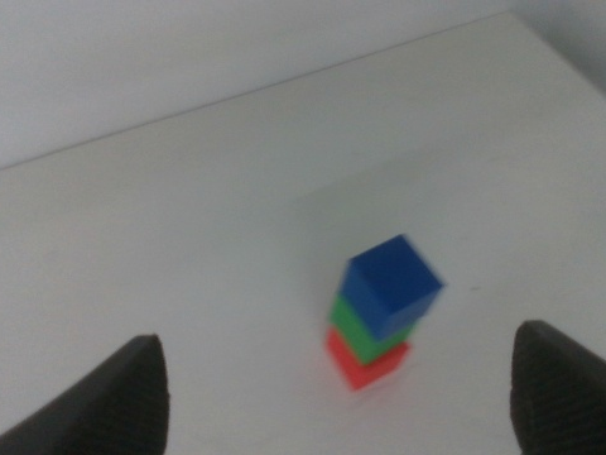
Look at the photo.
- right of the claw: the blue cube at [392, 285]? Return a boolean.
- True
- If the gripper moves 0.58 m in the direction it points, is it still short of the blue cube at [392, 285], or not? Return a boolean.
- False
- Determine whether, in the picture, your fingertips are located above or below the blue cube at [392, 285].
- Below
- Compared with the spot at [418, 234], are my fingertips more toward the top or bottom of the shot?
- Bottom
